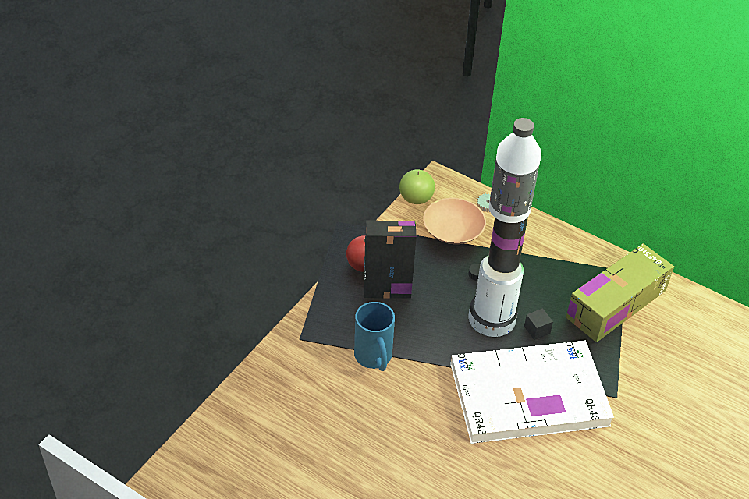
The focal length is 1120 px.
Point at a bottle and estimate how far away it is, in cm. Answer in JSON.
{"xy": [515, 174], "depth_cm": 170.9}
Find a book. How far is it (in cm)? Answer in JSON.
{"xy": [530, 391], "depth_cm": 187.3}
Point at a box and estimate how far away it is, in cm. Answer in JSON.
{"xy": [619, 292], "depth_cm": 197.3}
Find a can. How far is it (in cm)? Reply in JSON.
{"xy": [497, 293], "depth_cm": 189.7}
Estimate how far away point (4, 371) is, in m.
2.670
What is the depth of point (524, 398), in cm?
186.2
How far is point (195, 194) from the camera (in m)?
3.100
